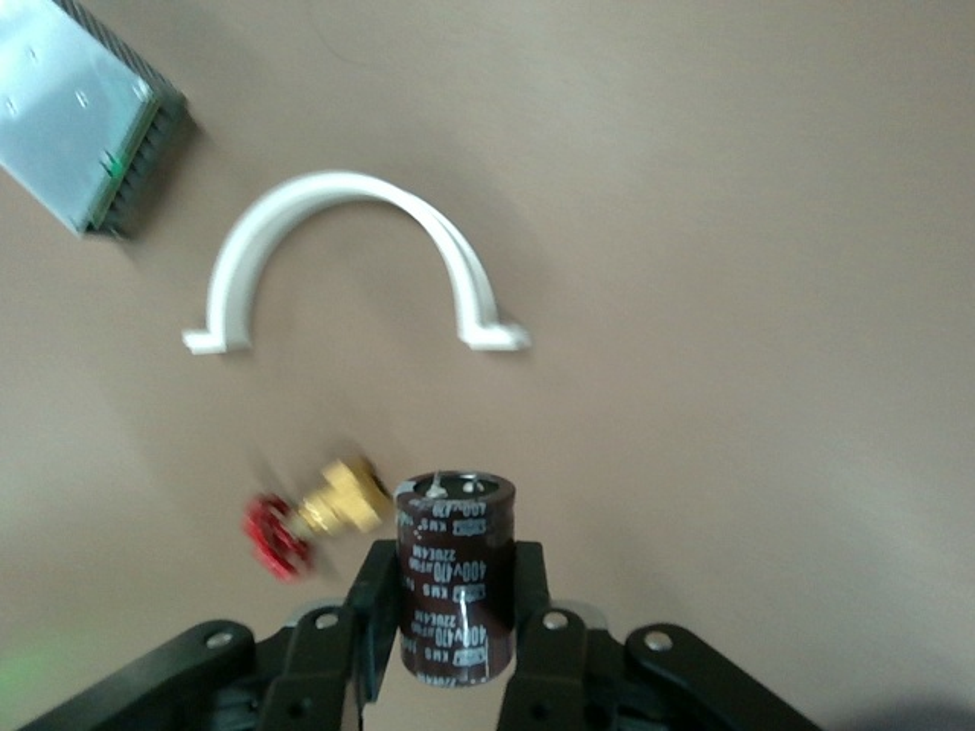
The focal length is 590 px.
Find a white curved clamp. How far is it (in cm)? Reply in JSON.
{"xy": [302, 197], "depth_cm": 31.9}
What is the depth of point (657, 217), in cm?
29.0
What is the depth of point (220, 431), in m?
0.37
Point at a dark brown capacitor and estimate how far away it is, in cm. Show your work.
Position in the image: (454, 517)
Edges: (454, 472), (454, 686)
Apparent span = 686 - 472 = 214 px
True span ≈ 5.2 cm
Depth = focal length · true span / apparent span = 590 · 5.2 / 214 = 14.3 cm
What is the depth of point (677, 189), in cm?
28.6
